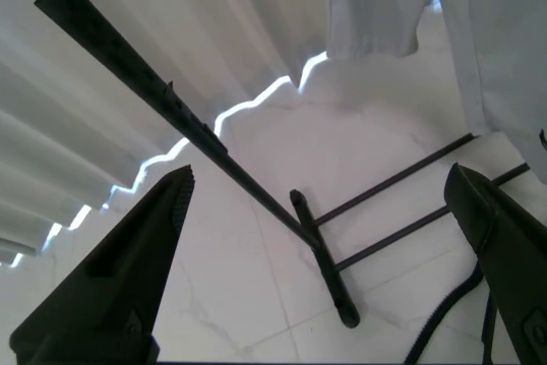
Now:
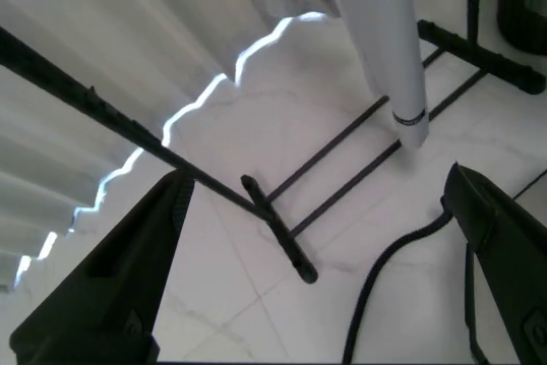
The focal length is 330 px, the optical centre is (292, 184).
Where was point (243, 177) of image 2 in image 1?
[292, 192]
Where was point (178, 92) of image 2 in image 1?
[238, 87]
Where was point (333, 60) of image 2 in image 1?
[412, 84]
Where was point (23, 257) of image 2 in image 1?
[55, 224]
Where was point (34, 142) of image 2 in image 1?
[87, 114]
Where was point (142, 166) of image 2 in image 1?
[186, 156]
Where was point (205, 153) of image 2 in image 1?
[255, 156]
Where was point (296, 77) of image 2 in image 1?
[367, 95]
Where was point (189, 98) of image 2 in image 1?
[248, 95]
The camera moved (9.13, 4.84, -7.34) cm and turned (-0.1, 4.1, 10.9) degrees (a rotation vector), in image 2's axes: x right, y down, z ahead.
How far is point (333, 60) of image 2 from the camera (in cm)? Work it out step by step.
Same point in image 1: (412, 84)
Lens distortion: small
Corrected for the turn = (412, 84) rotated by (0.1, -4.1, -10.9) degrees = (366, 67)
Shift in x = 366 - 333 = 33 px
Pixels from centre = 366 - 292 = 74 px
Depth = (focal length * move right - pixels from centre * move ahead) / shift = (330 * 9.13 - 74 * (-7.34)) / 33 = (3012.9 - (-543.16)) / 33 = 3556.06 / 33 = 107.8 cm
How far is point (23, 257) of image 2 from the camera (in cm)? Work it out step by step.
Same point in image 1: (55, 224)
Lens distortion: small
Corrected for the turn = (55, 224) rotated by (0.1, -4.1, -10.9) degrees = (30, 274)
Shift in y = 274 - 257 = 17 px
Pixels from centre = 274 - 184 = 90 px
Depth = (focal length * move down - pixels from centre * move ahead) / shift = (330 * 4.84 - 90 * (-7.34)) / 17 = (1597.2 - (-660.6)) / 17 = 2257.8 / 17 = 132.8 cm
